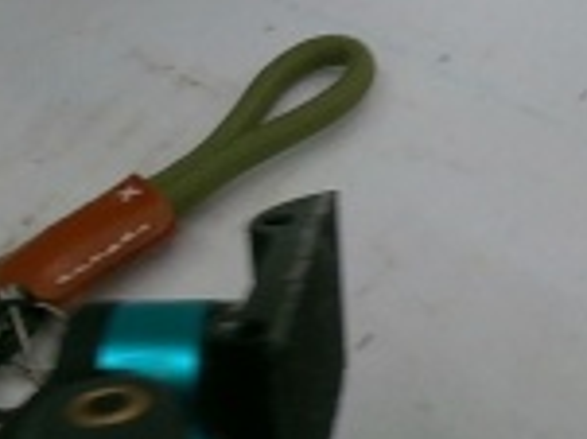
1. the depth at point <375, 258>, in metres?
Approximately 0.183 m.
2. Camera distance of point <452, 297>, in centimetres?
The depth is 17.3 cm.
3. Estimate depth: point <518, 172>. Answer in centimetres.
About 19.2 cm from the camera.
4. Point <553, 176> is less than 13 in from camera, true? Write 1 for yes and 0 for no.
1
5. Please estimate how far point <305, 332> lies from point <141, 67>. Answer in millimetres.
Best guess: 159 mm.
